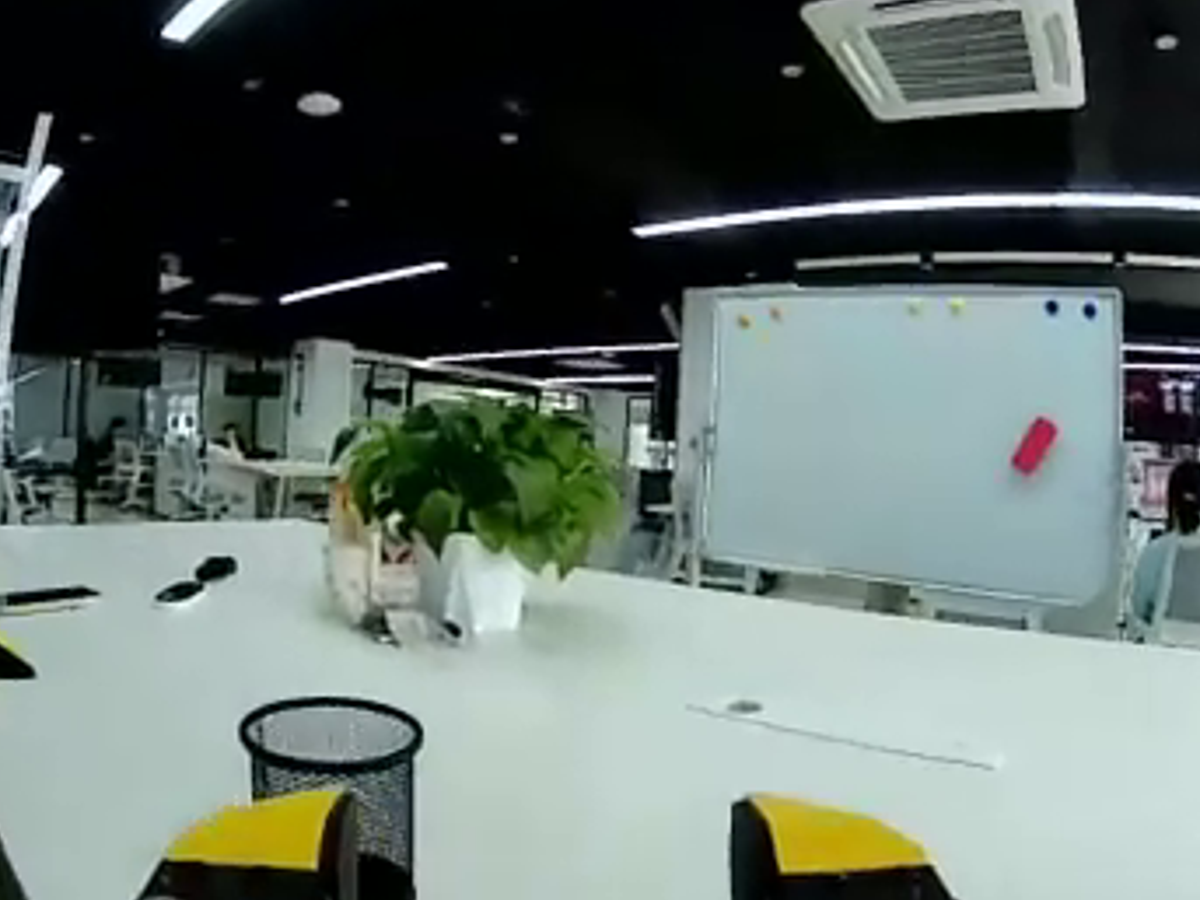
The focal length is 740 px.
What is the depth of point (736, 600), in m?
1.212
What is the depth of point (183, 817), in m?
0.387
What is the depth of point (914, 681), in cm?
72.9
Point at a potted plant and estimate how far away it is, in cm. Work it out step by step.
Location: (498, 488)
Edges: (427, 405), (541, 565)
Span in the image = sqrt((541 - 427)**2 + (565 - 405)**2) = 196 px
Actual span ~ 24.2 cm
Distance = focal length * actual span / span in the image = 740 * 24.2 / 196 = 91.4 cm
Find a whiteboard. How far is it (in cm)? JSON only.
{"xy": [869, 404], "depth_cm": 136.2}
